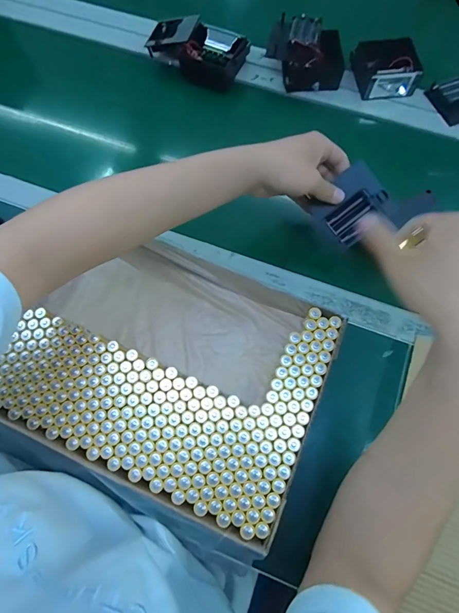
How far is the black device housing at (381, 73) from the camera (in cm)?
55.2
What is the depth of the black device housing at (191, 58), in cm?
57.1
